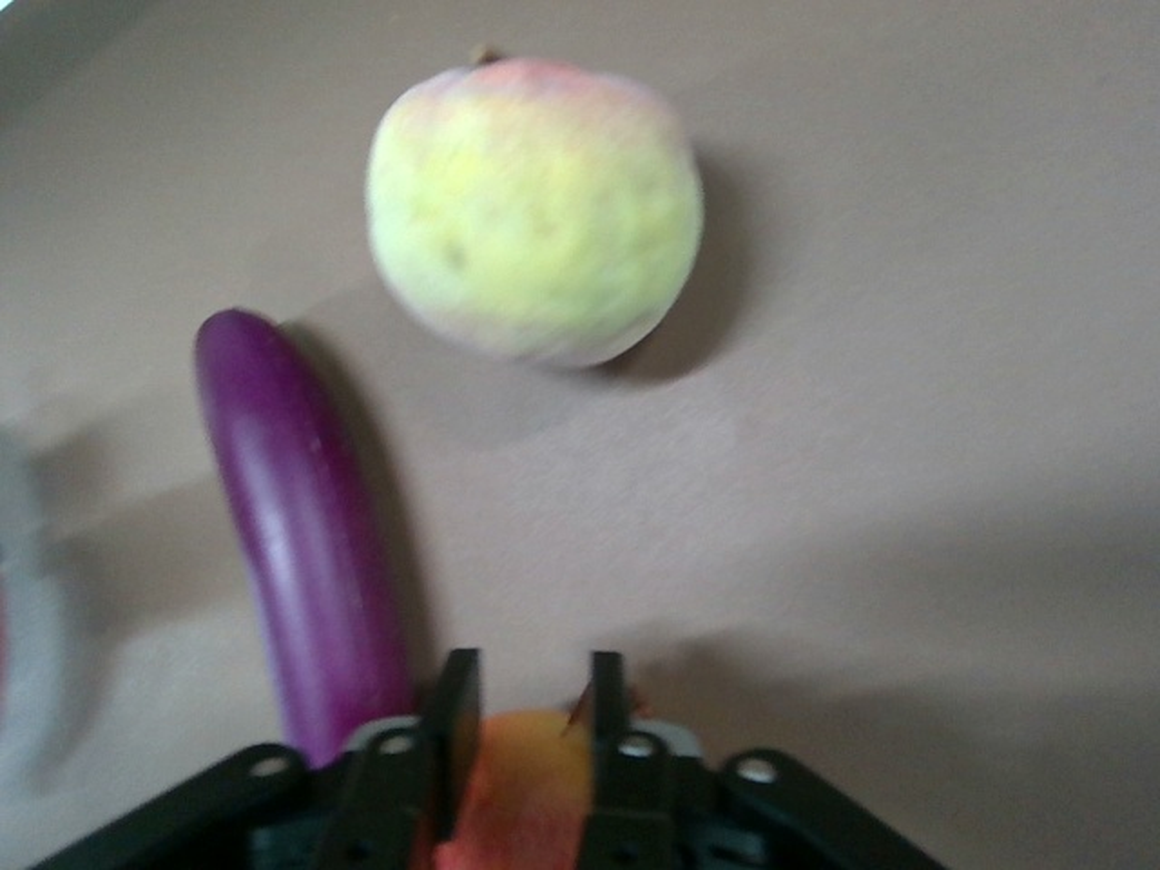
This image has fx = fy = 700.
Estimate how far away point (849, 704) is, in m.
0.175
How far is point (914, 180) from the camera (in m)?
0.179
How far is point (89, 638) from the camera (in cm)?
27.9
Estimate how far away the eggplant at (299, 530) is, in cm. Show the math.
Actual size ≈ 4.0 cm
Endpoints: (242, 546), (375, 511)
Apparent size = sqrt((375 - 242)^2 + (546 - 511)^2) = 138 px
Distance from the camera = focal length * actual size / apparent size = 700 * 4.0 / 138 = 20.3 cm
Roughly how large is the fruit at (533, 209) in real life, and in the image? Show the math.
Actual size ≈ 7.9 cm
Endpoints: (367, 190), (700, 229)
Apparent size = sqrt((700 - 367)^2 + (229 - 190)^2) = 335 px
